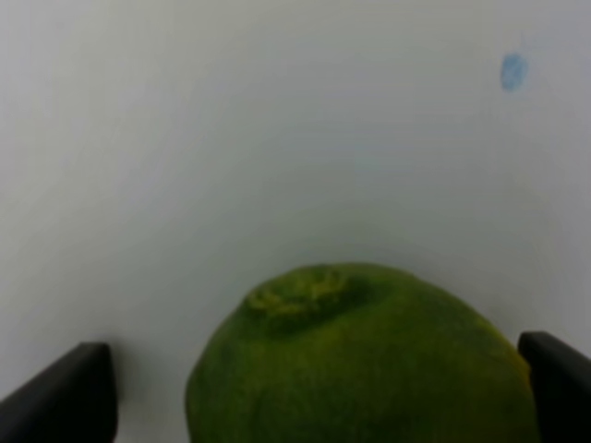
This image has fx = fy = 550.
what's the real distance point (411, 41) to point (486, 173)
3.7 centimeters
How far does point (411, 41) lie from the point of view of this shot?
12.7 centimeters
Quick one: depth of point (571, 184)?
14.3 centimeters
What's the z-distance of point (368, 209) from the camera?
13.6 centimeters
